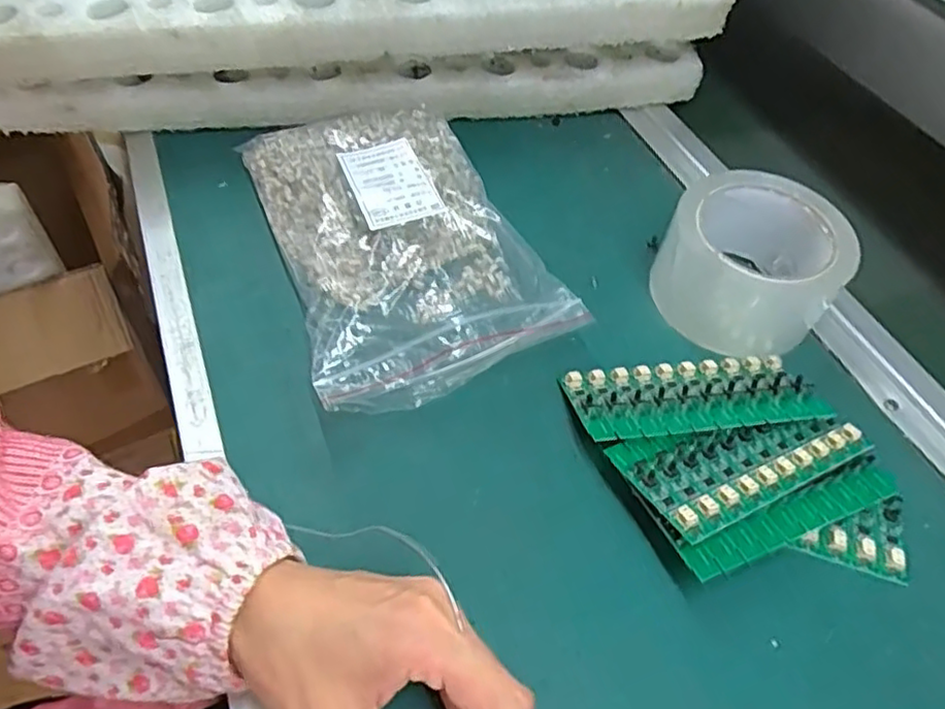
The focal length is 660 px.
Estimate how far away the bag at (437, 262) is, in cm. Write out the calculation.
Endpoints: (333, 119), (424, 405)
True size ~ 19.3 cm
Size in the image = sqrt((424 - 333)**2 + (405 - 119)**2) = 300 px
Depth = focal length * true size / size in the image = 660 * 19.3 / 300 = 42.5 cm
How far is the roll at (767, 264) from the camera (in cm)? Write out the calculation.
Endpoints: (652, 264), (860, 264)
True size ~ 13.0 cm
Size in the image = 860 - 652 = 208 px
Depth = focal length * true size / size in the image = 660 * 13.0 / 208 = 41.2 cm
